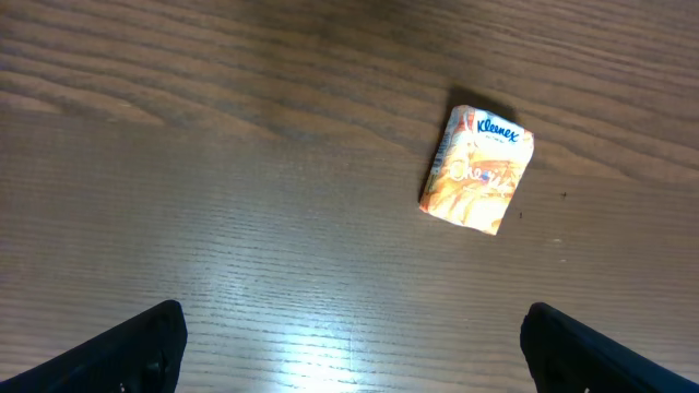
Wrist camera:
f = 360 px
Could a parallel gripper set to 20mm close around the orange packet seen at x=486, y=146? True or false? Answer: false
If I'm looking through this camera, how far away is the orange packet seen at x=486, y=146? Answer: 8.9in
